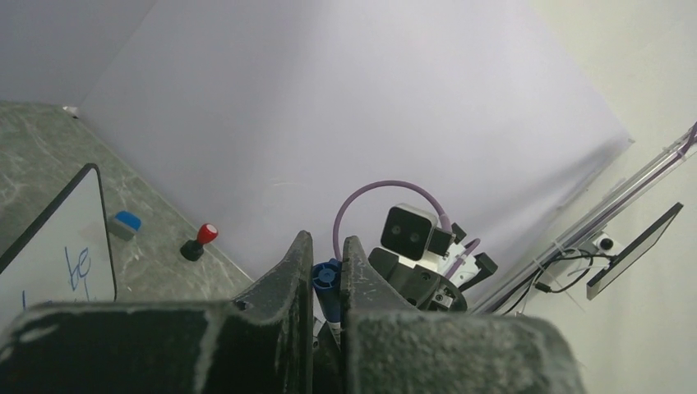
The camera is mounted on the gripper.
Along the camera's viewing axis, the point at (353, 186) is 82.0 centimeters out.
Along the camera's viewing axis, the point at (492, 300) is 82.5 centimeters out.
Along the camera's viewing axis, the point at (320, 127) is 79.7 centimeters out.
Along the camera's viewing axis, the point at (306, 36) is 76.2 centimeters out.
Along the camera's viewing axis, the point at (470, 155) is 79.8 centimeters out.
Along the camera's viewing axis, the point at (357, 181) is 81.7 centimeters out.
